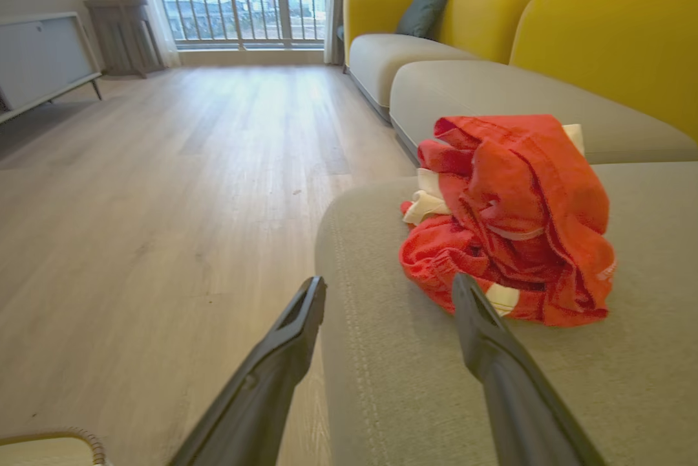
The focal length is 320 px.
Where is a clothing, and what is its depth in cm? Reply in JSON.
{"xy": [509, 221], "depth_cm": 23.8}
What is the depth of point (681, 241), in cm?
35.7
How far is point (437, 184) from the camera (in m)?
0.33
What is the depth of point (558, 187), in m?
0.22
